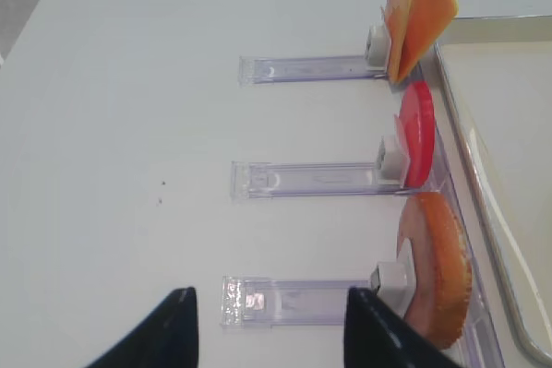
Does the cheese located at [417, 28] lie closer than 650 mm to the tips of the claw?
yes

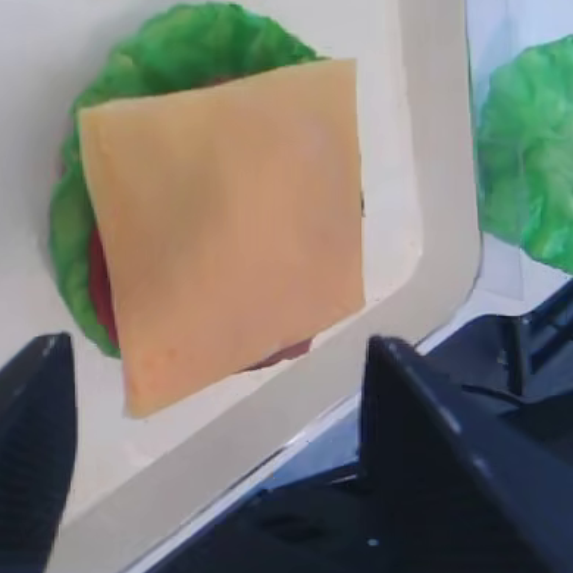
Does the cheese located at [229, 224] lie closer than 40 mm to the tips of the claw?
no

